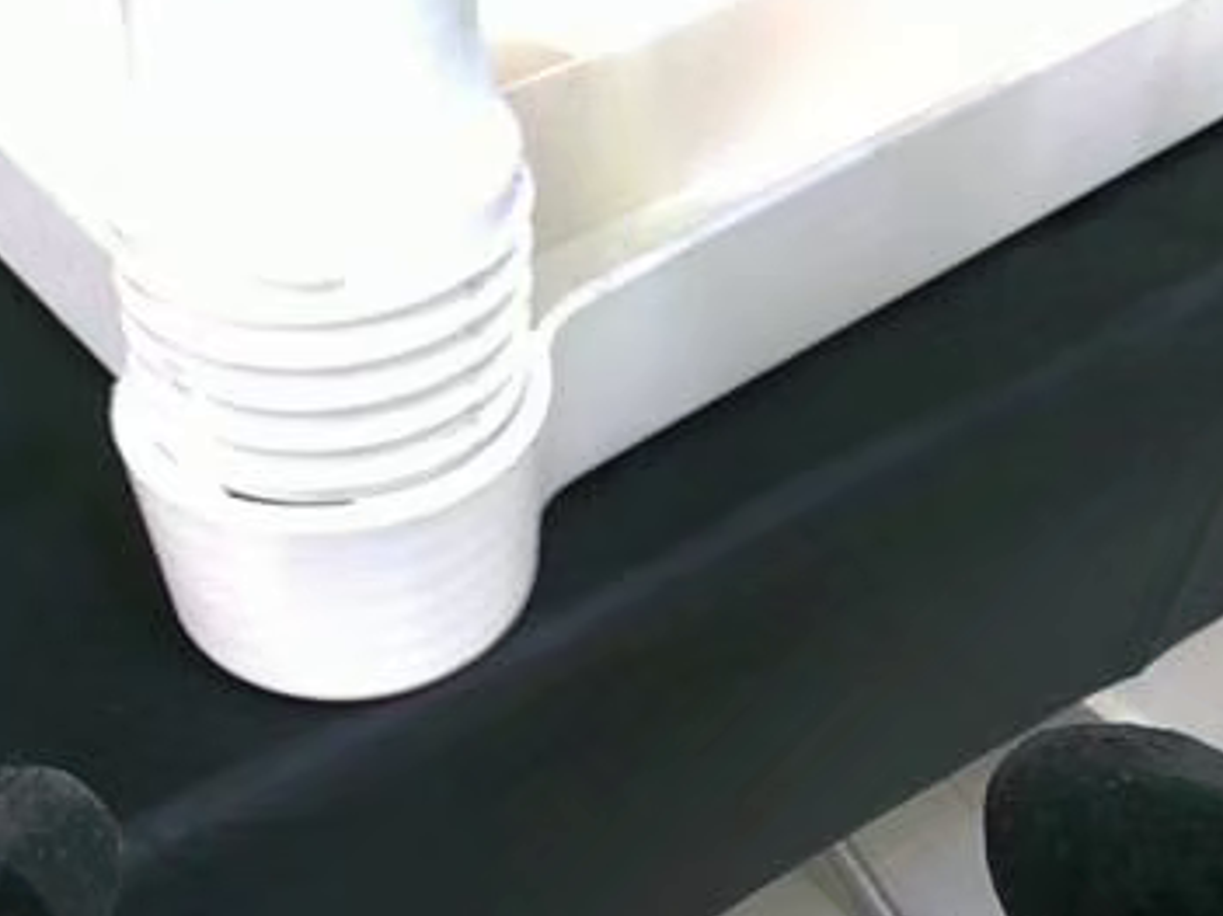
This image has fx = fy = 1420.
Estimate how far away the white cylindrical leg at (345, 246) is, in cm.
17.1
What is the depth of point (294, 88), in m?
0.155
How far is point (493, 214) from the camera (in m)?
0.168
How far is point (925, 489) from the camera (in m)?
0.255
